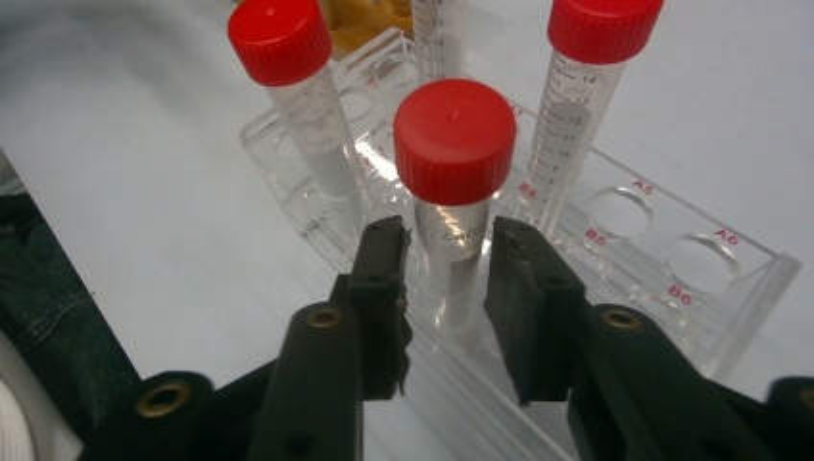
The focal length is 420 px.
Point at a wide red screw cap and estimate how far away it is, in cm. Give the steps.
Location: (599, 29)
Edge pixels: (548, 32), (649, 32)
Size in pixels = 649 − 548 = 101 px
True size ≈ 2.0 cm
Distance = focal length × true size / size in pixels = 420 × 2.0 / 101 = 8.3 cm
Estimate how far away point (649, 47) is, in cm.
25.6
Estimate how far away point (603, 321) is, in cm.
6.8
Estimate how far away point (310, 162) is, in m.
0.119
